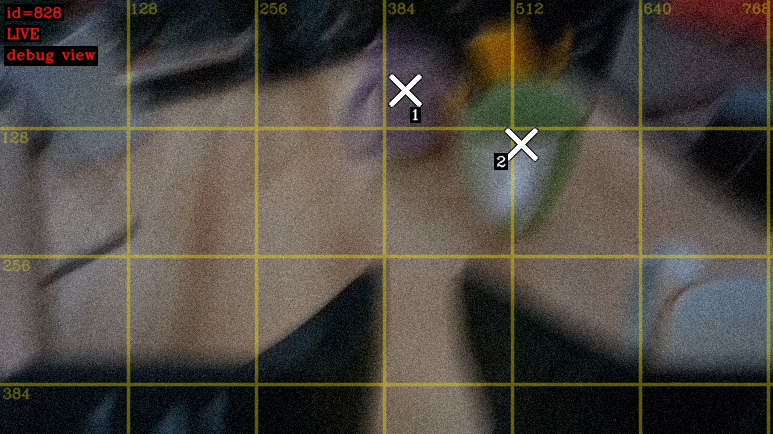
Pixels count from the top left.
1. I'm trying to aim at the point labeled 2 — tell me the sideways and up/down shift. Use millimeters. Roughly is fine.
right: 74 mm, then up: 16 mm
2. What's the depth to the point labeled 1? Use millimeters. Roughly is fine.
about 364 mm
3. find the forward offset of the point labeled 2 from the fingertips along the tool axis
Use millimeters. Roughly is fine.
about 158 mm
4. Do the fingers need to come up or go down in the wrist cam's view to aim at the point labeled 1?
up
